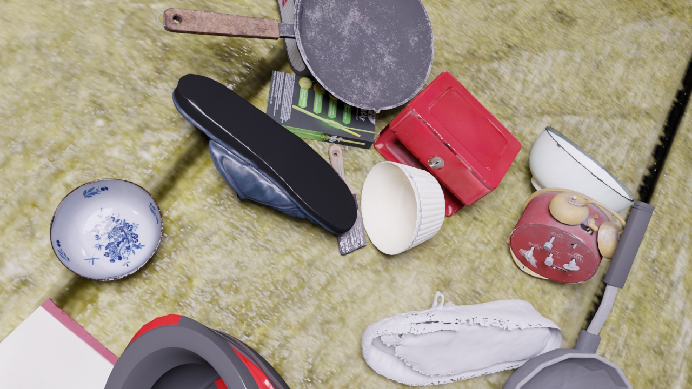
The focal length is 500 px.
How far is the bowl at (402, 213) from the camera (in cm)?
62.5
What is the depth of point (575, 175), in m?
0.659
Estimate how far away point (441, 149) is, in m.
0.614
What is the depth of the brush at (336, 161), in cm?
65.6
